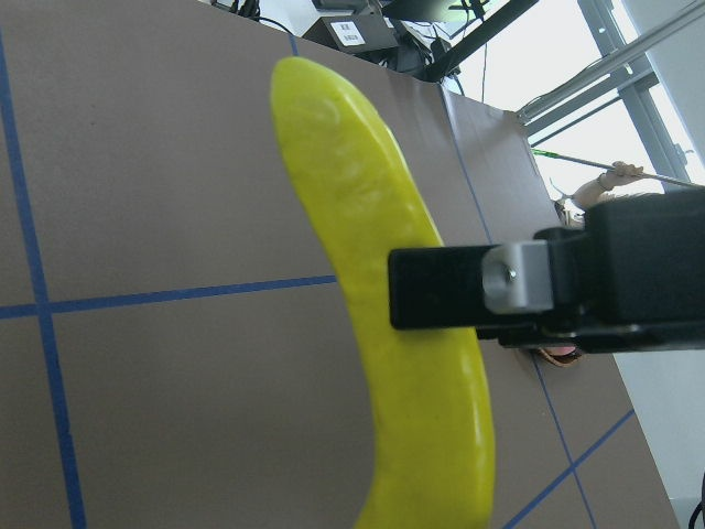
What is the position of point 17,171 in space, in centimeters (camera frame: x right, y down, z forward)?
(-29.4, -8.4, 44.7)

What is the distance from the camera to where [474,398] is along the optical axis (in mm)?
154

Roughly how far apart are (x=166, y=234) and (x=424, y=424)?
0.435 metres

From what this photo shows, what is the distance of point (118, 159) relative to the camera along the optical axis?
51.8cm

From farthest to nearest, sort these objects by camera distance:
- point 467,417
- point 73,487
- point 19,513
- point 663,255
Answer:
1. point 73,487
2. point 19,513
3. point 467,417
4. point 663,255

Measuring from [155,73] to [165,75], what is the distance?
0.012m

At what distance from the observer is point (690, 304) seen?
0.373 ft

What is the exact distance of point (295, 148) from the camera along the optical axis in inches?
6.37

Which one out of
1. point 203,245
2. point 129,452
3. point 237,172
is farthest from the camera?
point 237,172

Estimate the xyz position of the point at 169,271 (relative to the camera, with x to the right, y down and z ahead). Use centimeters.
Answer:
(-18.4, 0.5, 51.4)

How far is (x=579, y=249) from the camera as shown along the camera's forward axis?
4.98 inches

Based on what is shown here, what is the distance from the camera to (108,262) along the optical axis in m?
0.475

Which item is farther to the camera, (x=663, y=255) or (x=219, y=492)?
(x=219, y=492)

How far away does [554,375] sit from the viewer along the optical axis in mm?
1005

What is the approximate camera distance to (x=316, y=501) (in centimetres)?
53.9

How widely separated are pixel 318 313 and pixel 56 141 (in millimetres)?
332

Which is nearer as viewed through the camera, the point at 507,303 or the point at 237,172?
the point at 507,303

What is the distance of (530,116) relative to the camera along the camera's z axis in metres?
1.333

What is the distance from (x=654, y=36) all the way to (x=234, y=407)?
118.4 cm

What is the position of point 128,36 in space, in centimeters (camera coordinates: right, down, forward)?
(-25.4, -26.0, 57.8)

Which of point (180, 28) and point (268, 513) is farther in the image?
point (180, 28)

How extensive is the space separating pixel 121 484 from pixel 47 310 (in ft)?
0.514

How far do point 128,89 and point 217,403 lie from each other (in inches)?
13.76
